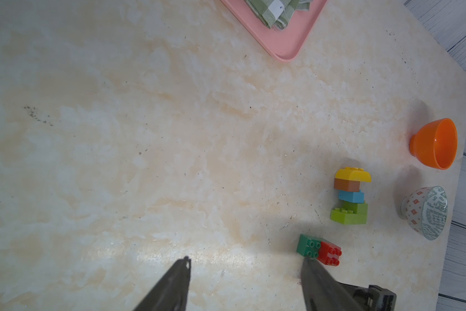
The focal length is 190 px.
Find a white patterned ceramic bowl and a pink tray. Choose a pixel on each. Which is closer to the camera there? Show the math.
White patterned ceramic bowl: at (418, 212), depth ≈ 40.4 cm
Pink tray: at (282, 44), depth ≈ 29.4 cm
Compare the depths: 29.4 < 40.4
Answer: pink tray
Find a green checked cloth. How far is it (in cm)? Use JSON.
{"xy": [272, 0], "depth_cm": 27.0}
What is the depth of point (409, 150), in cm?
45.6
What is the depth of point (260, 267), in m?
0.306
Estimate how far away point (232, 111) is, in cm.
27.2
